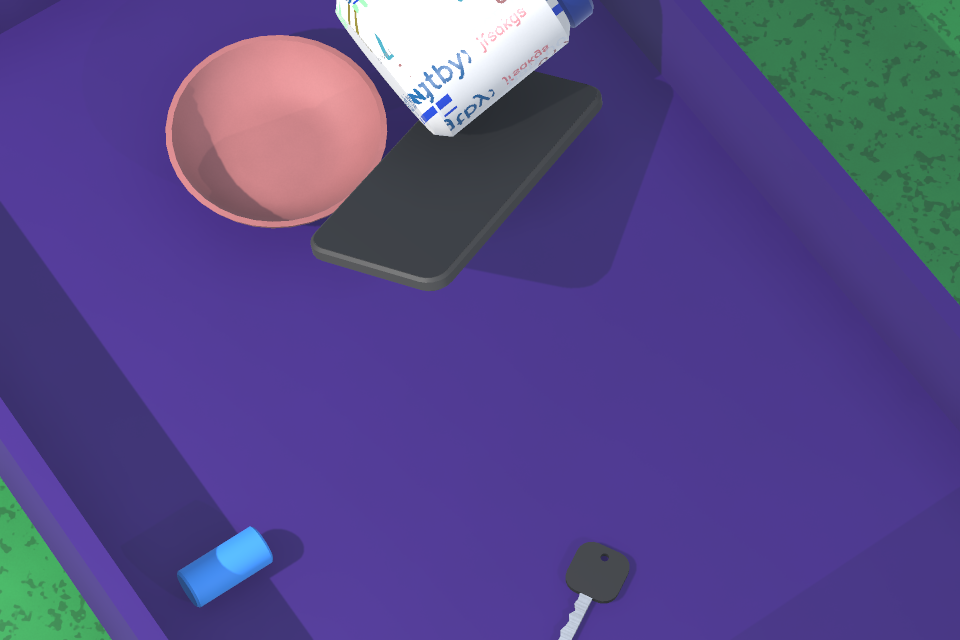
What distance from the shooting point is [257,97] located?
1575mm

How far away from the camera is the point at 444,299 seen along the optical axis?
5.026 ft

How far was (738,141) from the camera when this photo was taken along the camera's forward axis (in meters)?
1.550

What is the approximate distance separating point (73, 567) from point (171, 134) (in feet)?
0.762

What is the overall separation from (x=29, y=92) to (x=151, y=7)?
78 millimetres

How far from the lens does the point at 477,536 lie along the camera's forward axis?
147.7 cm

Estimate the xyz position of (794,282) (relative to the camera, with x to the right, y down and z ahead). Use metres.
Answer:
(0.154, -0.018, 1.539)

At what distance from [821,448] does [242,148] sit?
323 mm

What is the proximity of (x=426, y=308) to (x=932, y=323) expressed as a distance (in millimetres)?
246

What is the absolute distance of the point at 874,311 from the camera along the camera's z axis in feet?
4.975

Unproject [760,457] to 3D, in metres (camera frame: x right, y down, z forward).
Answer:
(0.134, 0.065, 1.497)

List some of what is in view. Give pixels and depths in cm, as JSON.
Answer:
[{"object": "key", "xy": [593, 580], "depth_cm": 146.4}, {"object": "cylinder", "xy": [225, 566], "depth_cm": 144.7}]

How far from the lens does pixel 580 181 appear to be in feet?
5.127

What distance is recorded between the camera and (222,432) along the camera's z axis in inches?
58.99

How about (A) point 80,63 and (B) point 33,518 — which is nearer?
(B) point 33,518

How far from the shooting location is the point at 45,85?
1582 millimetres
